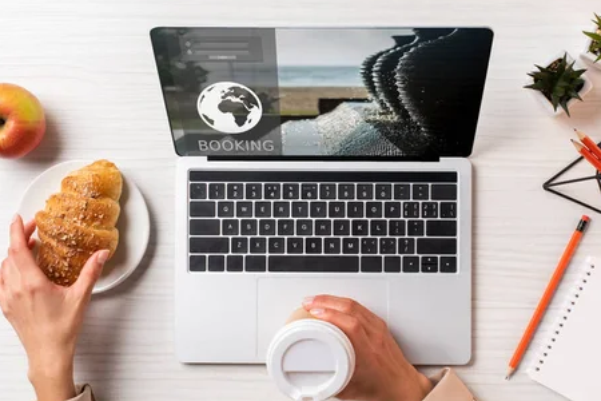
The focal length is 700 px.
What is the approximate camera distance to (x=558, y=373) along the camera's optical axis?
872mm

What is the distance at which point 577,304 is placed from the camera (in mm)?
876

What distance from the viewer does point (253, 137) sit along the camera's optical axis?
864 millimetres

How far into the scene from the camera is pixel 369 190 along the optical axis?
87cm

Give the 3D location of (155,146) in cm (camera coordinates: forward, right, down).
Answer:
(91, -19, -7)

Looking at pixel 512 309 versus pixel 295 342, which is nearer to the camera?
pixel 295 342

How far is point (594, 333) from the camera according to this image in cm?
87

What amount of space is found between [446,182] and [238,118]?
271 millimetres

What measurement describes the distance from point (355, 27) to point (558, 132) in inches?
11.8

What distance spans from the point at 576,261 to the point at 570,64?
0.81ft

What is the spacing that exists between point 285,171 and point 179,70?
0.18 m

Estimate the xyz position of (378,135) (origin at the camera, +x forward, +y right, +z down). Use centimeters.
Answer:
(86, 10, -8)

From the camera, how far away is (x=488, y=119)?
2.94 ft

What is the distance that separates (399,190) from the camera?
0.87 meters

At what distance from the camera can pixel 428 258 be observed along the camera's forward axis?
2.87 feet

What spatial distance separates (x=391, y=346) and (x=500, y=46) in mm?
406

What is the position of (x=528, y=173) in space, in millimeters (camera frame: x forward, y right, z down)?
(893, 294, -35)

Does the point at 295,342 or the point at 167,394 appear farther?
the point at 167,394

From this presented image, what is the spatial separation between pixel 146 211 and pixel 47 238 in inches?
4.7

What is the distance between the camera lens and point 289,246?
0.88 meters

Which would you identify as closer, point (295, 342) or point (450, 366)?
point (295, 342)
